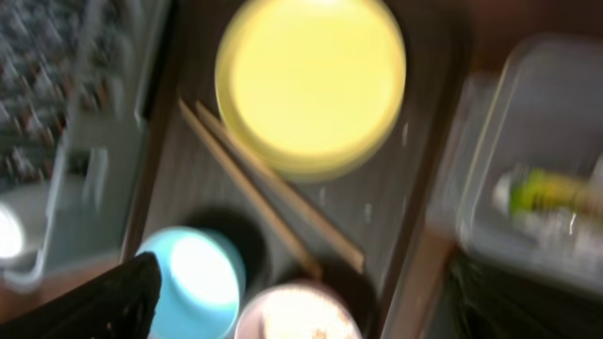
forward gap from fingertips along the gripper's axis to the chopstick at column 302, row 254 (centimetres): 17.7
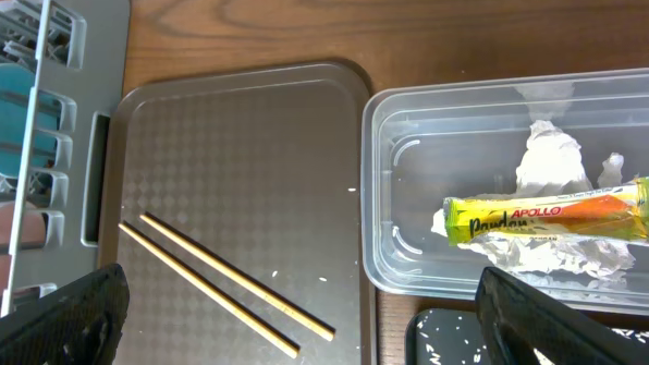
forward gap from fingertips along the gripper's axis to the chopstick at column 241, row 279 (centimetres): 20.2
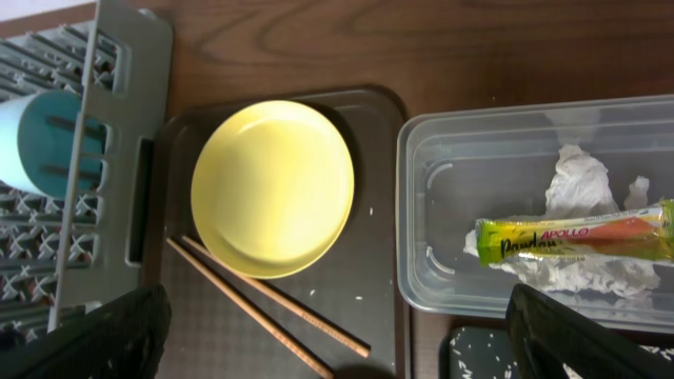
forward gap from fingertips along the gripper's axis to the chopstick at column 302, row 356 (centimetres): 16.4
